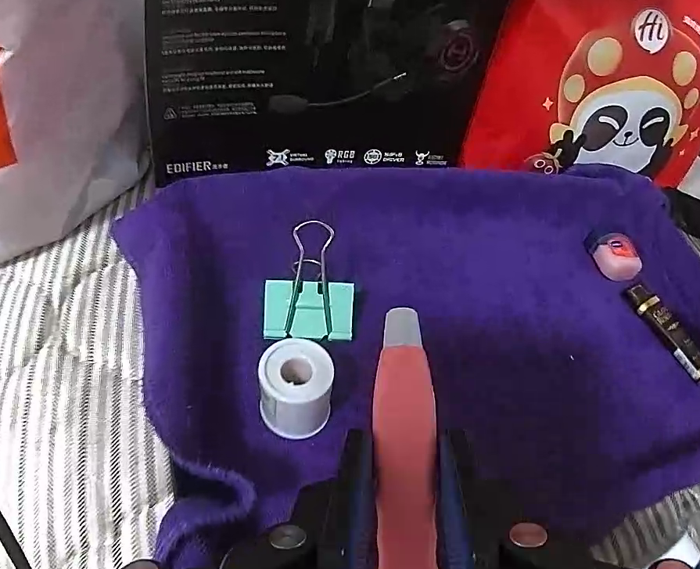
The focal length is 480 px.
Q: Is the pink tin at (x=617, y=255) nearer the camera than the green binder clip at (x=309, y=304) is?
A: no
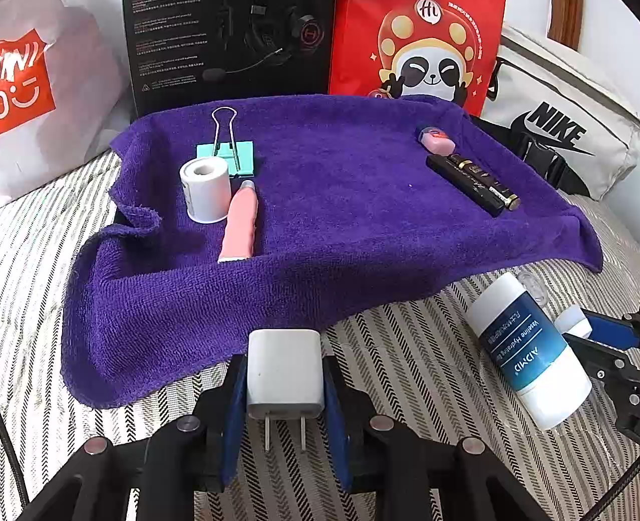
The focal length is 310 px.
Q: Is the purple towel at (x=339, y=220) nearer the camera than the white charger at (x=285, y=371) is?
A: no
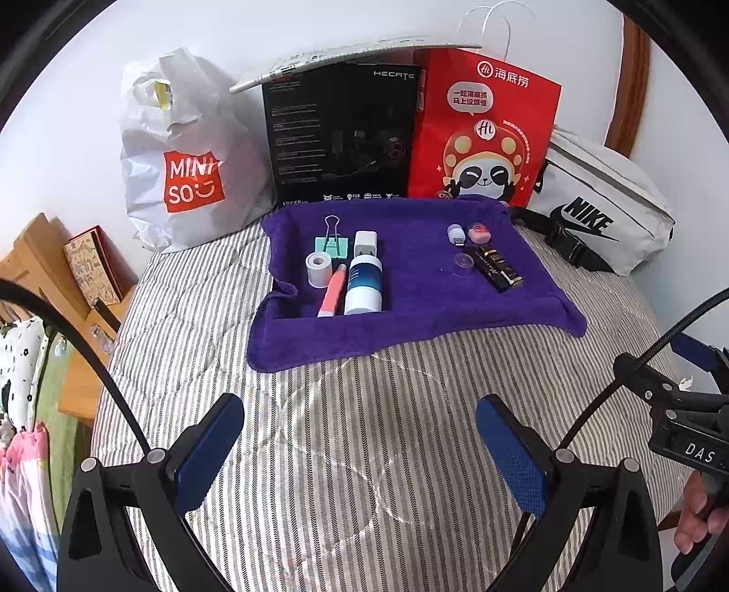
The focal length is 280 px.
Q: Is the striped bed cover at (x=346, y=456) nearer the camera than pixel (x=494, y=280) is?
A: yes
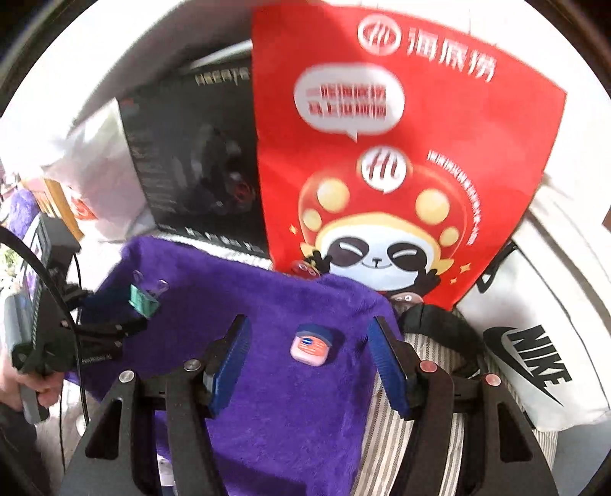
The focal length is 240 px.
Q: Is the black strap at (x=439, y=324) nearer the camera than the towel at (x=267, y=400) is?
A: no
